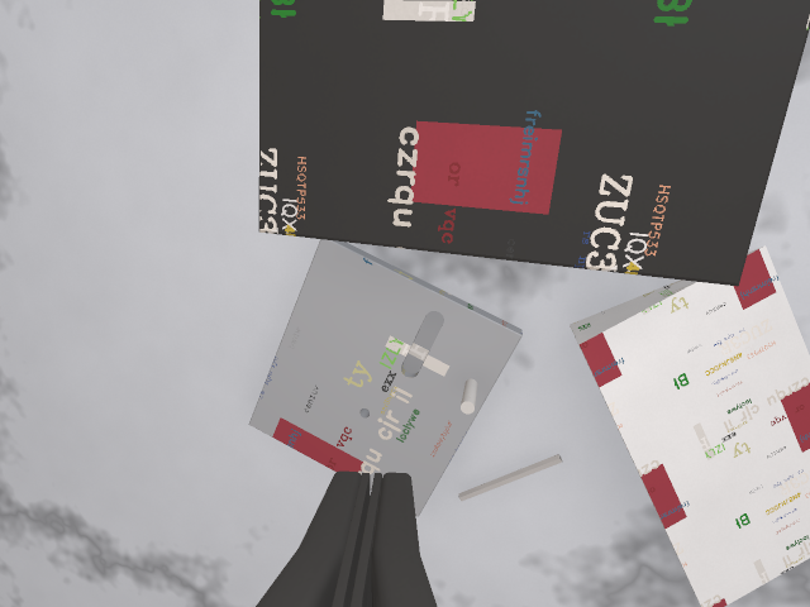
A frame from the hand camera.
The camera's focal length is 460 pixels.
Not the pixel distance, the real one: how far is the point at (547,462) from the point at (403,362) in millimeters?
75

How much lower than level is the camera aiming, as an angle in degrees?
72

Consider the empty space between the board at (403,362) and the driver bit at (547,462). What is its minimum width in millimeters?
11

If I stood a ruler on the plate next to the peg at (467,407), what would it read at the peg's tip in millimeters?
21

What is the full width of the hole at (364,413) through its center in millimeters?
5

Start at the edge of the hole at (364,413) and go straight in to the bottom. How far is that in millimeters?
7

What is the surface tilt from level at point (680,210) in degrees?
0

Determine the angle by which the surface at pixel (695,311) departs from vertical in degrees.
71

